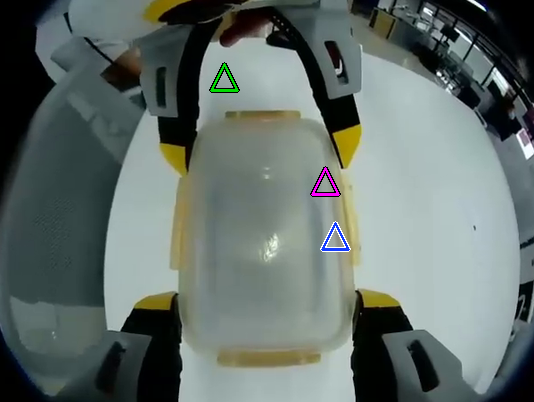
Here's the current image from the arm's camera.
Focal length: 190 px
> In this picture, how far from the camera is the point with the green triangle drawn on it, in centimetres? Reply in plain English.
The distance between the lens and the point with the green triangle drawn on it is 27.2 cm.
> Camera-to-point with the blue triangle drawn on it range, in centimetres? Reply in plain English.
In camera coordinates, the point with the blue triangle drawn on it has a depth of 13.1 cm.
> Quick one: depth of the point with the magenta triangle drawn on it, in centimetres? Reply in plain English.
In this image, the depth of the point with the magenta triangle drawn on it is roughly 14.3 cm.
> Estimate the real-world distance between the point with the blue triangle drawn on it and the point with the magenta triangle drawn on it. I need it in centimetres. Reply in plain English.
Measured in 3D, the distance from the point with the blue triangle drawn on it to the point with the magenta triangle drawn on it is 4.4 cm.
